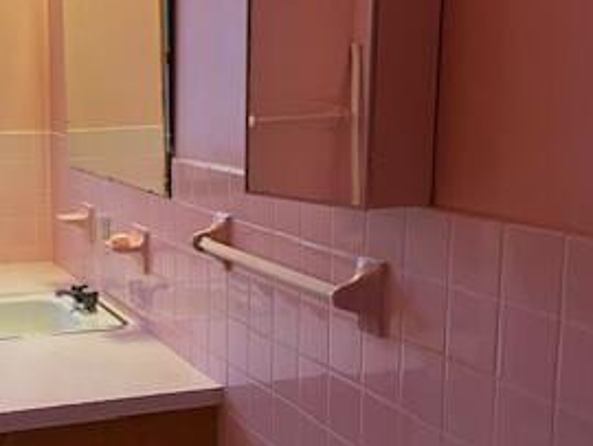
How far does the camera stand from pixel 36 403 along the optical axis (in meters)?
1.96

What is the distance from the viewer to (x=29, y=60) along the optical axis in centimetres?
346

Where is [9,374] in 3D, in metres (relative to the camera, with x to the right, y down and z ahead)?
(-0.65, 0.35, 2.12)

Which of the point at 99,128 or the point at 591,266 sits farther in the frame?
the point at 99,128

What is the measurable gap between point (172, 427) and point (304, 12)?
1014 mm

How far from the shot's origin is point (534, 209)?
4.19 feet

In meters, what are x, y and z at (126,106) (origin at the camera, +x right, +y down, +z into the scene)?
(-0.47, -0.32, 2.61)

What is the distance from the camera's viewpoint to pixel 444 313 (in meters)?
1.43

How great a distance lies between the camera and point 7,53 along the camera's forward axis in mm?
3421

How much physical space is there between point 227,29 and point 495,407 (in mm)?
1066

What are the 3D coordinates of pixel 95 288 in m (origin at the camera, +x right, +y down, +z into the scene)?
(-0.63, 0.21, 2.98)

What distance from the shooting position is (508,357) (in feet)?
4.31

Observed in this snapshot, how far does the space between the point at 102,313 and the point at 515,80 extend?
1768 millimetres

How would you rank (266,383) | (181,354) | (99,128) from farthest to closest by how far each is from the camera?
(99,128) → (181,354) → (266,383)

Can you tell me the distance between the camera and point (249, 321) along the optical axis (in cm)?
201

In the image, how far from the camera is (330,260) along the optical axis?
66.9 inches

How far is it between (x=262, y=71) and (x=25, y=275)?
6.42 ft

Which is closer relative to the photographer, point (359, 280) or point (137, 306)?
point (359, 280)

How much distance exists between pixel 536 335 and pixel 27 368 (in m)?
1.31

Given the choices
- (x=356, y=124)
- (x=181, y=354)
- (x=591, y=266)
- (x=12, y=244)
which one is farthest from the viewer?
(x=12, y=244)

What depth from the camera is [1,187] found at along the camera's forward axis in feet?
11.4

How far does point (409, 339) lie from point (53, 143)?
229cm

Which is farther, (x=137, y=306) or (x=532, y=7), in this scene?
(x=137, y=306)
